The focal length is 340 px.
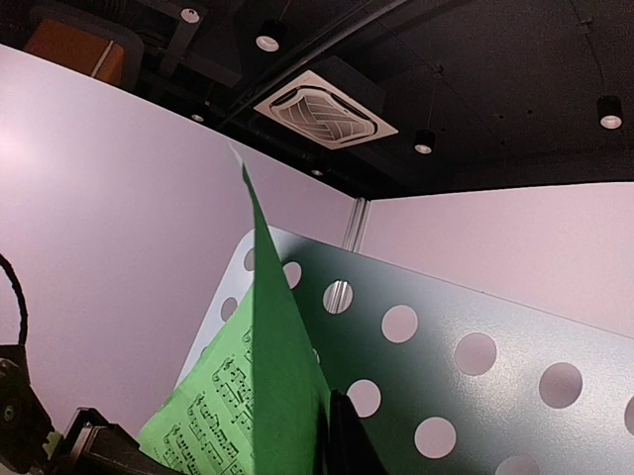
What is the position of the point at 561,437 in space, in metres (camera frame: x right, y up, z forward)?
(0.096, -0.080, 0.092)

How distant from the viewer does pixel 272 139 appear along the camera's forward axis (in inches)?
146.96

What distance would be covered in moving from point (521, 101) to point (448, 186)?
178.5 centimetres

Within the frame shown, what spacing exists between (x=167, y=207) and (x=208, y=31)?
9.149ft

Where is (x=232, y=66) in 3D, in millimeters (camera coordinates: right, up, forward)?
(-790, 1545, 2759)

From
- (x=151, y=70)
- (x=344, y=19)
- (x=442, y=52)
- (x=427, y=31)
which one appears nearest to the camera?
(x=344, y=19)

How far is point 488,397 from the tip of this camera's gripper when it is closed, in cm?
7.7

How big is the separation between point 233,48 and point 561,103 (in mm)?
3213

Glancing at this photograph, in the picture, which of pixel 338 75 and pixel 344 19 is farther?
pixel 338 75

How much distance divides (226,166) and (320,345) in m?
0.564

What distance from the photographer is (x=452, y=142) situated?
380.2 centimetres

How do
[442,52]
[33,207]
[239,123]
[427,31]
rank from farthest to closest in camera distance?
[239,123]
[442,52]
[427,31]
[33,207]

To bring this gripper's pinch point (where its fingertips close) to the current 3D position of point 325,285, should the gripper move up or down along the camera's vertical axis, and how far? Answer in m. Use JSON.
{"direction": "up", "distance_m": 0.023}

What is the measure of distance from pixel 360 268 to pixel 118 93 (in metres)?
0.611

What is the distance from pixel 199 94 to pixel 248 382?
365.6cm

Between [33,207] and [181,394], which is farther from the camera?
[33,207]

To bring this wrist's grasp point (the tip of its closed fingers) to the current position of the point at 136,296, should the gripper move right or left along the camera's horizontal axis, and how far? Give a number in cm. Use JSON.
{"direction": "left", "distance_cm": 34.4}

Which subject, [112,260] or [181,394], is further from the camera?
[112,260]

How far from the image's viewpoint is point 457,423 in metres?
0.121

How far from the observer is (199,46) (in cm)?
255.6

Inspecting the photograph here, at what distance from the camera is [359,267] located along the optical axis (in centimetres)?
18.8

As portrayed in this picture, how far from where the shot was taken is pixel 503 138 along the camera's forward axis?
344.2 cm

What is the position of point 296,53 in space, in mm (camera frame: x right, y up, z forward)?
(-163, 1348, 2257)

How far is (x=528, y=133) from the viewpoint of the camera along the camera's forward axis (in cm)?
318.3

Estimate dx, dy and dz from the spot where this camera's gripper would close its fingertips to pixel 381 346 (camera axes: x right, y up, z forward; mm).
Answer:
(30, -2, 64)

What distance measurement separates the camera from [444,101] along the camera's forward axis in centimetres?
320.2

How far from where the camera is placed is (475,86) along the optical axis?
2849mm
